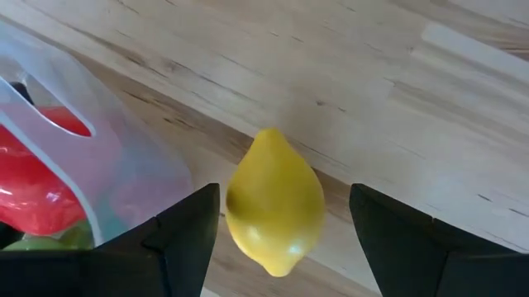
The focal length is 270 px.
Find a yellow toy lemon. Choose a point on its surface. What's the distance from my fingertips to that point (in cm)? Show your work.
Where the fingertips would meet: pixel (291, 197), depth: about 11.0 cm
Yellow toy lemon: pixel (274, 196), depth: about 10.3 cm
Ahead = object depth - fingertip depth = 10.3 - 11.0 = -0.7 cm
Right of the fingertips: about -0.7 cm
Down from the fingertips: about -0.2 cm
Straight-line distance = sqrt(ahead^2 + right^2 + down^2) = sqrt((-0.7)^2 + (-0.7)^2 + (-0.2)^2) = 1.0 cm
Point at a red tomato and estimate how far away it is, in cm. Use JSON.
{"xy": [41, 209], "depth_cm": 10.7}
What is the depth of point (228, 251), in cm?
14.7
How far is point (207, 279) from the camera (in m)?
0.150
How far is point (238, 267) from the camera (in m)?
0.147
